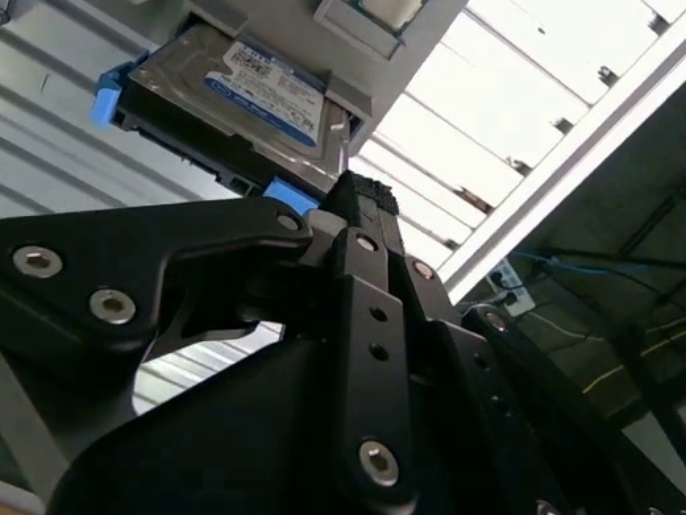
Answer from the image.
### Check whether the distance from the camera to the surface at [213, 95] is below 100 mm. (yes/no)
No

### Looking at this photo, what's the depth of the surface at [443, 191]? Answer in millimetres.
~394 mm

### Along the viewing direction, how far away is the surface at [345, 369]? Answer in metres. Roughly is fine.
~0.08 m

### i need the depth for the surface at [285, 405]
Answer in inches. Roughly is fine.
~3 in

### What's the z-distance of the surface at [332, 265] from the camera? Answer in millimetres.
~113 mm

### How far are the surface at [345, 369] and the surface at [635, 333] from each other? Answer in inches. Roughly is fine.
~66 in

